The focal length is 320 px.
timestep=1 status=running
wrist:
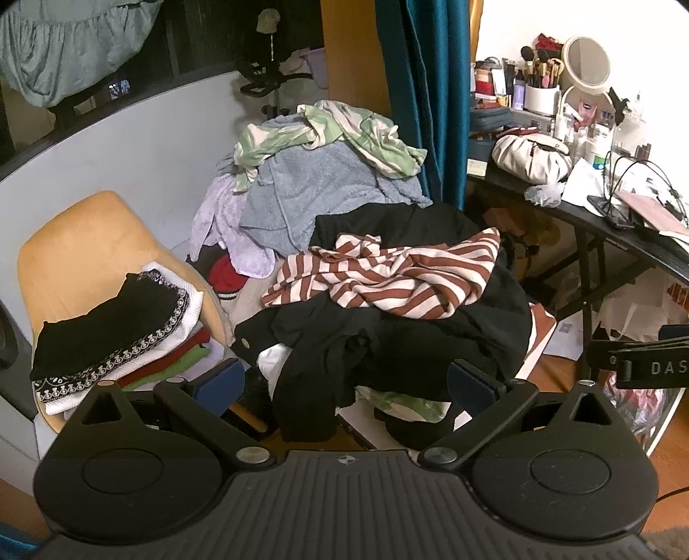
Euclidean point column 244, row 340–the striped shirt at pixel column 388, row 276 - 337 millimeters
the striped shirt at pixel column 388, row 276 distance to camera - 506 millimeters
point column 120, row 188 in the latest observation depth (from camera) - 1506 millimeters
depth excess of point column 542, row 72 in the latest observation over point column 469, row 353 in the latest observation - 283 millimeters
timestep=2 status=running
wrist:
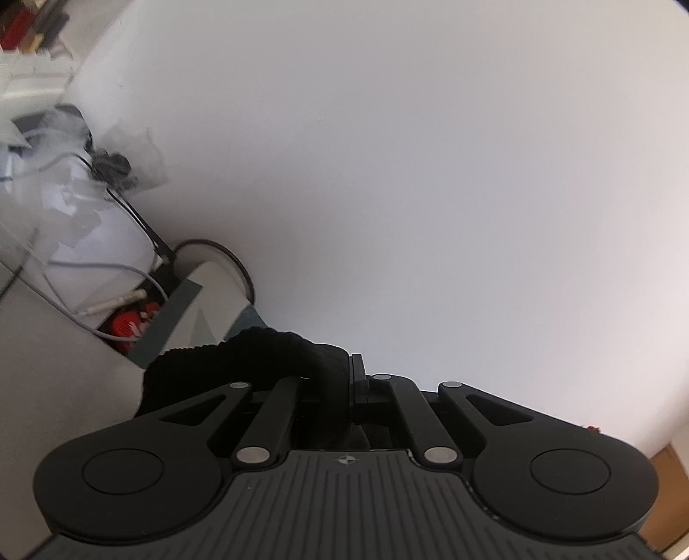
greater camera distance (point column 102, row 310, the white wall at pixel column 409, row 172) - the white wall at pixel column 409, row 172
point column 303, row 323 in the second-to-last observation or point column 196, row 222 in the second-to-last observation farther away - point column 196, row 222 in the second-to-last observation
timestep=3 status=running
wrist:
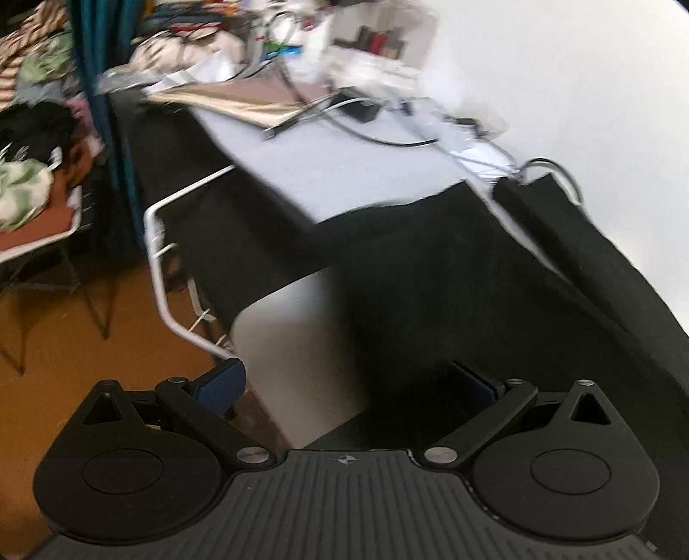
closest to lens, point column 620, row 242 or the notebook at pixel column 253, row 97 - the notebook at pixel column 253, row 97
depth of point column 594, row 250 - 347 millimeters
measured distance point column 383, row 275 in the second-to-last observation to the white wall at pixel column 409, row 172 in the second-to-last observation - 136 millimeters
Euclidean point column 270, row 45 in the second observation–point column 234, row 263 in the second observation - 266 millimeters
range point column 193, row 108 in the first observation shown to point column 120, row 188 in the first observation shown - 656 millimeters
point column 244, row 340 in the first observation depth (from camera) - 642 millimeters
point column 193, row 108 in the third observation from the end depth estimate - 1593 millimeters
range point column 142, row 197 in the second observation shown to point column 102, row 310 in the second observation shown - 170 millimeters
